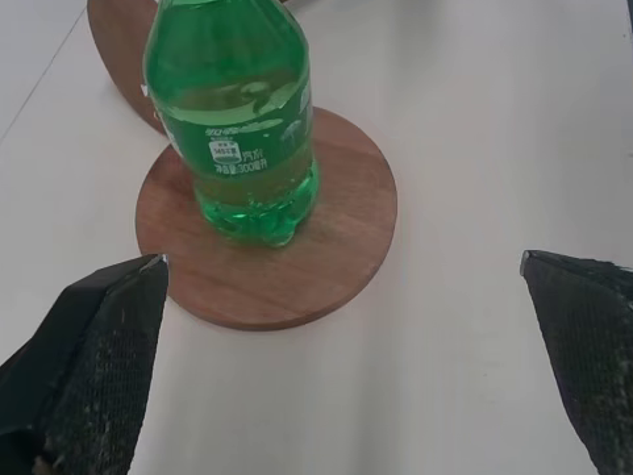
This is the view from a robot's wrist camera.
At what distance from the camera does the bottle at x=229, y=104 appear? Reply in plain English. The bottle at x=229, y=104 lies at roughly 7.0 inches from the camera.
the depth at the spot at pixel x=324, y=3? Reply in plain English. The spot at pixel x=324, y=3 appears at a camera distance of 14.4 inches.
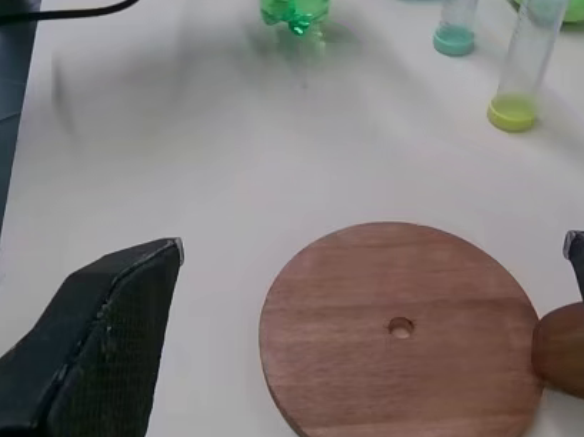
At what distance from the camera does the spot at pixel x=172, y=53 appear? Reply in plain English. The spot at pixel x=172, y=53 lies at roughly 18.5 inches from the camera.
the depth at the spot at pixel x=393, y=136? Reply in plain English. The spot at pixel x=393, y=136 appears at a camera distance of 15.7 inches.
